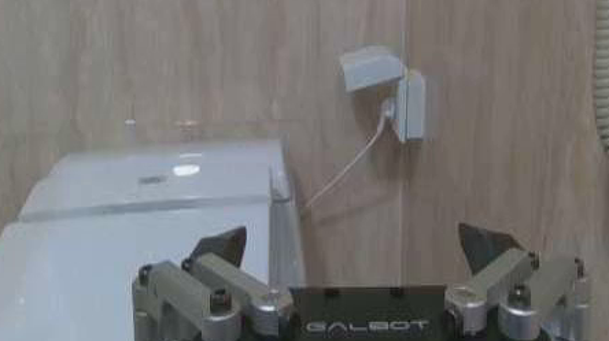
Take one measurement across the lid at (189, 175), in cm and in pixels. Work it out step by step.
True span ≈ 39.7 cm
Endpoints: (33, 189), (285, 167)
Span in pixels = √((285 - 33)² + (189 - 167)²) = 253 px
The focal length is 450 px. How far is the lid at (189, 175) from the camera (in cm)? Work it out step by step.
Distance from the camera = focal length · true span / span in pixels = 450 · 39.7 / 253 = 70.6 cm
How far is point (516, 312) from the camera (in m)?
0.141
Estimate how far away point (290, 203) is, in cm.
79.0
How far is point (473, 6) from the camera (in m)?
0.649
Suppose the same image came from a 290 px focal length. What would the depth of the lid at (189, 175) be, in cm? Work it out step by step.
Distance from the camera = focal length · true span / span in pixels = 290 · 39.7 / 253 = 45.5 cm
